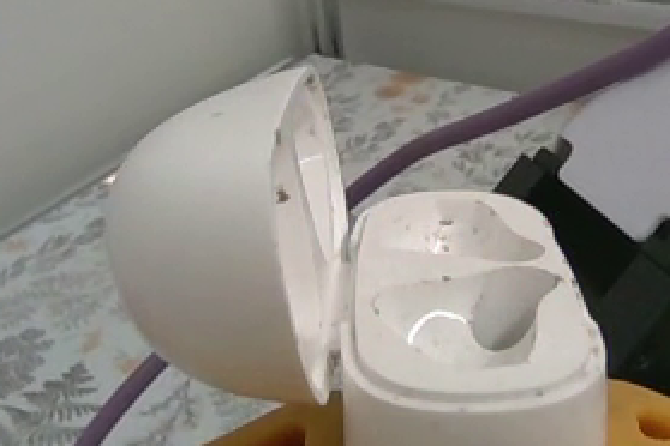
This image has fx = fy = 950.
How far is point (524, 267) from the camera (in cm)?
7.6
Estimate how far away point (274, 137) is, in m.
0.073
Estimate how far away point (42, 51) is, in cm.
80.5
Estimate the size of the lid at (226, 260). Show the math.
Actual size ≈ 2.4 cm
Endpoints: (226, 92), (226, 392)
Size in the image = 392 − 92 = 300 px
